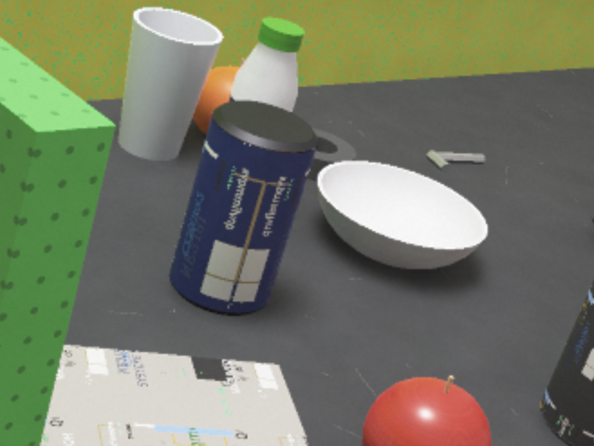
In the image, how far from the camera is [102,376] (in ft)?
2.199

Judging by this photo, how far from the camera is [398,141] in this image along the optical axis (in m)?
1.166

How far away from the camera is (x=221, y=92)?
1.017 metres

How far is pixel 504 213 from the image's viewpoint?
1.085m

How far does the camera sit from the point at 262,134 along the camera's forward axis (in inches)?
29.98

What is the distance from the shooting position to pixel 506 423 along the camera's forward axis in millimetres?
786

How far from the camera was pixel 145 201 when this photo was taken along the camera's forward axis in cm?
92.0

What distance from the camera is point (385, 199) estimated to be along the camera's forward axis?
100.2 cm

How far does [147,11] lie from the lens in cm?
97.4
